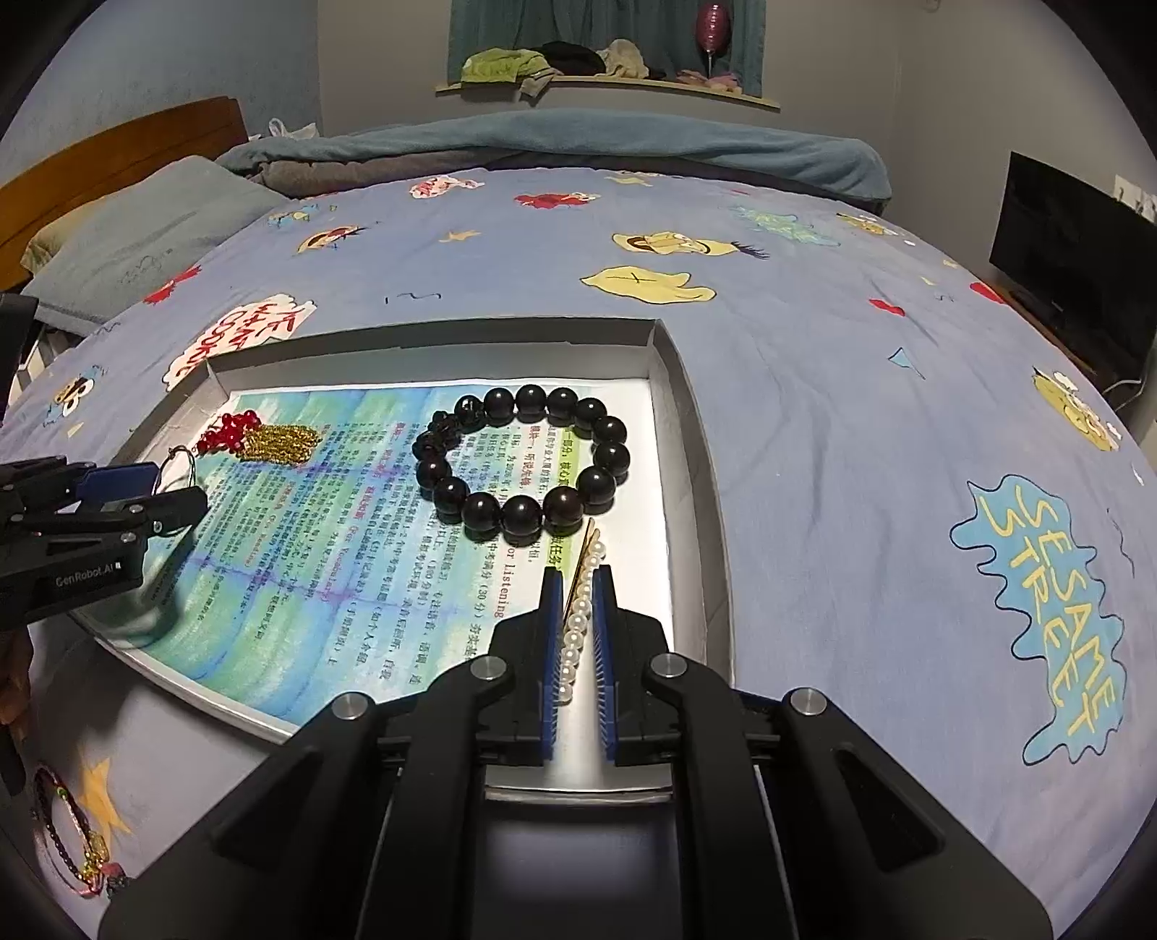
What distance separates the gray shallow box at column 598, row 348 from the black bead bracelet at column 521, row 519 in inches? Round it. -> Around 4 in
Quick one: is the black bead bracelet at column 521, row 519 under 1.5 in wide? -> No
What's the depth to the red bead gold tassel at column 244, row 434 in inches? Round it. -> Around 8 in
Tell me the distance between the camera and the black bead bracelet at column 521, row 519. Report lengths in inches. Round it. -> Around 6 in
